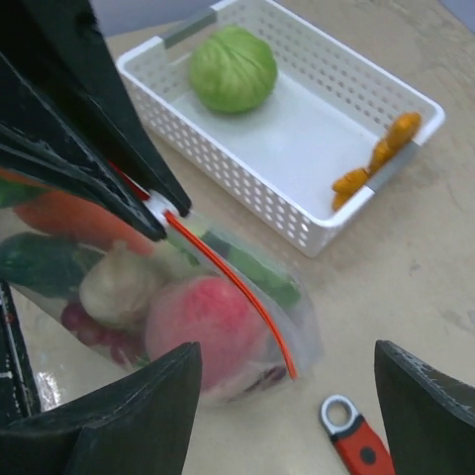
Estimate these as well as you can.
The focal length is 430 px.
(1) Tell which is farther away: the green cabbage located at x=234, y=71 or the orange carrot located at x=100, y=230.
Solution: green cabbage
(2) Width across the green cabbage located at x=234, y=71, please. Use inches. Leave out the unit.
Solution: 3.8
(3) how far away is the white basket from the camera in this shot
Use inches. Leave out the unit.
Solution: 20.1
